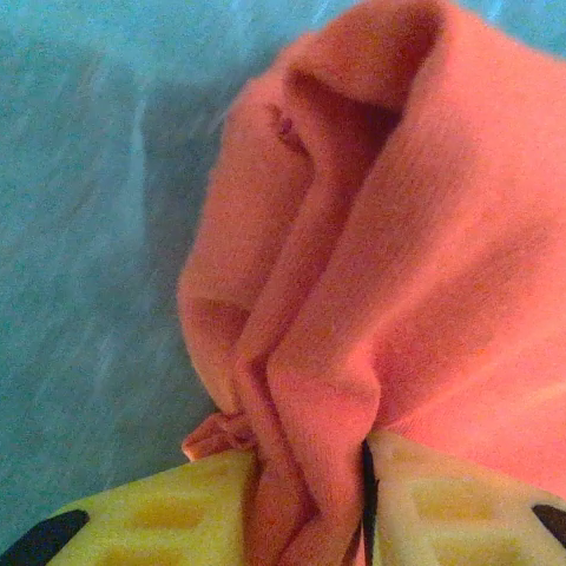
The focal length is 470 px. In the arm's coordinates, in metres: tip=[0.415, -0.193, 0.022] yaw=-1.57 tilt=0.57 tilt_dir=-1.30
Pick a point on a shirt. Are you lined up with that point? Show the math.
Shirt: at (438, 236)
Spot straight below the gripper: (307, 455)
Offset right in the picture ≈ 0.020 m
Offset up in the picture ≈ 0.044 m
Picture right, in the arm's axes = (cos(yaw), sin(yaw)) = (cos(-1.57), sin(-1.57)) = (0.001, -1.000)
Picture up, in the arm's axes = (-sin(yaw), cos(yaw)) = (1.000, 0.001)
Move = offset right × picture right + offset up × picture up = 0.020 × (0.001, -1.000) + 0.044 × (1.000, 0.001) = (0.044, -0.020) m
Target = tip + move = (0.415, -0.193) + (0.044, -0.020) = (0.459, -0.213) m
Length of the move = √(0.044² + (-0.020)²) = 0.048 m
Lined up (within 0.02 m)? 0.048 ≥ 0.02, so no
